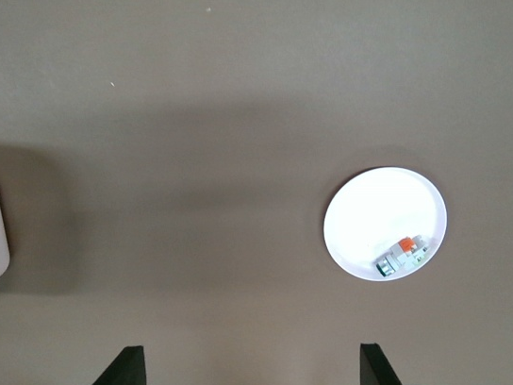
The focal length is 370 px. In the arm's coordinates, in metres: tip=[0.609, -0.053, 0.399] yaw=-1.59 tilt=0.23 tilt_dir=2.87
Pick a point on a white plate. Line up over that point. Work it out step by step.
White plate: pixel (386, 205)
Spot straight below the gripper: (281, 167)
Gap right in the image: about 0.159 m
Gap up in the image: about -0.058 m
Image right, in the arm's axes = (cos(yaw), sin(yaw)) = (cos(-1.59), sin(-1.59)) = (-0.019, -1.000)
Image up, in the arm's axes = (-sin(yaw), cos(yaw)) = (1.000, -0.019)
Move = gap right * image right + gap up * image up = 0.159 * (-0.019, -1.000) + (-0.058) * (1.000, -0.019) = (-0.061, -0.158) m
Goal = tip + move = (0.609, -0.053) + (-0.061, -0.158) = (0.548, -0.211) m
Distance to move = sqrt((-0.061)^2 + (-0.158)^2) = 0.169 m
Lined up before the move (within 0.02 m)? 0.169 >= 0.02, so no
